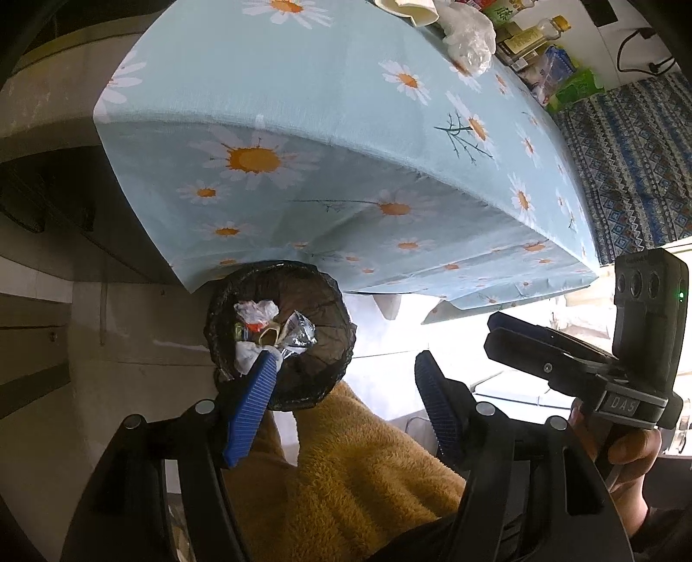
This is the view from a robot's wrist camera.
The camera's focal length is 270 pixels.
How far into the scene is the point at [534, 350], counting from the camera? 11.2cm
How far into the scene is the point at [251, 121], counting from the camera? 8.6cm
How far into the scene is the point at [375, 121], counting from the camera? 11.5cm
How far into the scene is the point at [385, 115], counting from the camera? 11.9cm
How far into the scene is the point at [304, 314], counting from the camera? 51.1cm
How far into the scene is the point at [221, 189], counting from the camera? 14.1cm
